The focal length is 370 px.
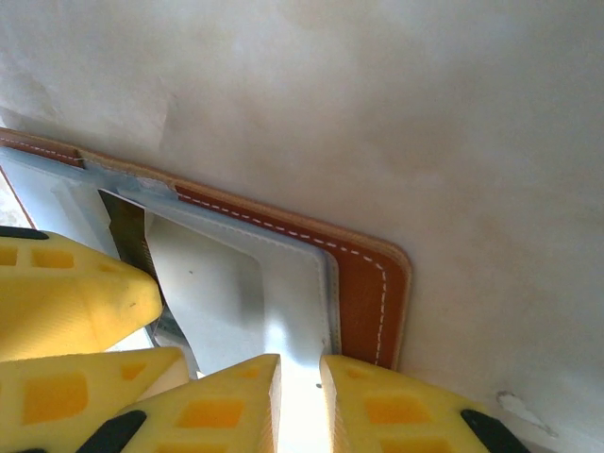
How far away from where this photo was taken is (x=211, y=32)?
0.064 m

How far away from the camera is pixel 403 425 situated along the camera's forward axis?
5.9 cm

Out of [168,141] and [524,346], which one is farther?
[168,141]

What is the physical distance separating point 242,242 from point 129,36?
0.159 feet

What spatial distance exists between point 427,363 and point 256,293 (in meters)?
0.041

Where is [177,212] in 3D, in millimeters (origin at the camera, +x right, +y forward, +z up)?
(-29, 87, 4)

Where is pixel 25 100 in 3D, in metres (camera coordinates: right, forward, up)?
(-0.089, 0.118, 0.042)

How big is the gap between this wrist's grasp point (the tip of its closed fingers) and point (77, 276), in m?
0.066

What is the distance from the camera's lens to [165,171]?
9.5 centimetres

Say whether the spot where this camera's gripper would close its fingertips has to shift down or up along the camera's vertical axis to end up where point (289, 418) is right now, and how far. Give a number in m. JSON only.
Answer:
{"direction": "down", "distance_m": 0.026}

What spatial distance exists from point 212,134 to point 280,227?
0.080ft

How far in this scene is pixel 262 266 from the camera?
0.266 ft

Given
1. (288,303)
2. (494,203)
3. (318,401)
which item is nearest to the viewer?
(494,203)

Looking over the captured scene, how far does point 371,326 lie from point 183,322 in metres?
0.065

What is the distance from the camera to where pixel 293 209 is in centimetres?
7.6

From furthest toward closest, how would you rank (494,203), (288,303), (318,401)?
(318,401) > (288,303) > (494,203)

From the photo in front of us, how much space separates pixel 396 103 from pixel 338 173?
16mm

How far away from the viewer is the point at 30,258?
100 millimetres

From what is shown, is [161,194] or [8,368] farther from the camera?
[161,194]

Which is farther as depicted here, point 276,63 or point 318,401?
point 318,401

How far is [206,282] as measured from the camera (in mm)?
97

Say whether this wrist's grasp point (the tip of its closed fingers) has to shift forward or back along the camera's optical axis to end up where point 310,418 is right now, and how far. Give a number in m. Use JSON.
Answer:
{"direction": "forward", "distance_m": 0.018}

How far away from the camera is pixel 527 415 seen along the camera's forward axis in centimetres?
7.1

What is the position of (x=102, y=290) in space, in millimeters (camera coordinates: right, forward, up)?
(-56, 104, -17)

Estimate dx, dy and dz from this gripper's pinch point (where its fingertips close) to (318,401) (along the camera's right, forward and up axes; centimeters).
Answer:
(0.4, 1.1, -1.3)

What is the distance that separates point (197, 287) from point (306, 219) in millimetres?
43

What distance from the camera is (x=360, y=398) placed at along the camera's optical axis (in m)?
0.067
